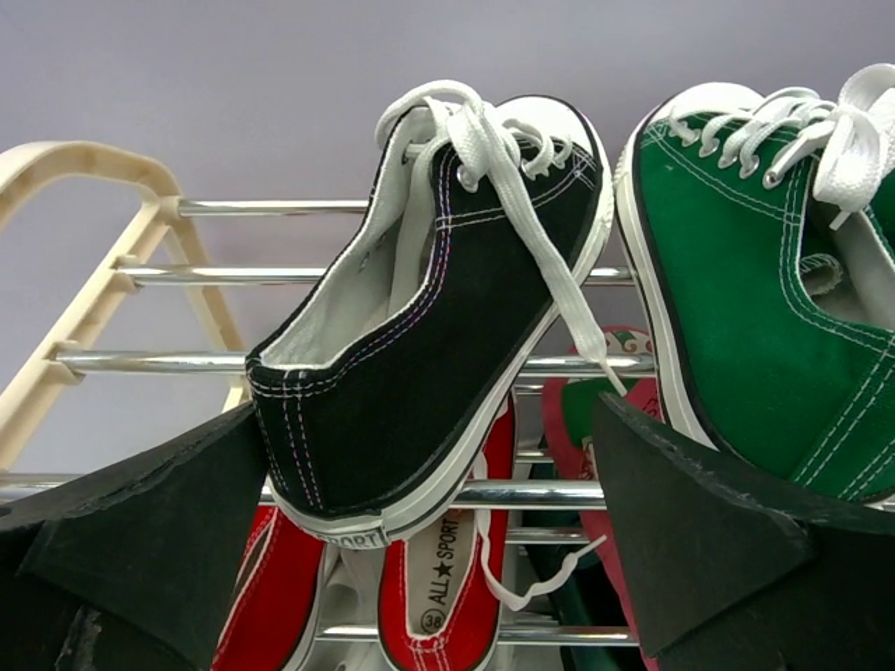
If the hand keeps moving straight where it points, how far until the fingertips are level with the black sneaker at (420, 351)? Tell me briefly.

0.9 cm in the pointing direction.

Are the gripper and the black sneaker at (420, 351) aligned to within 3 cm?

yep

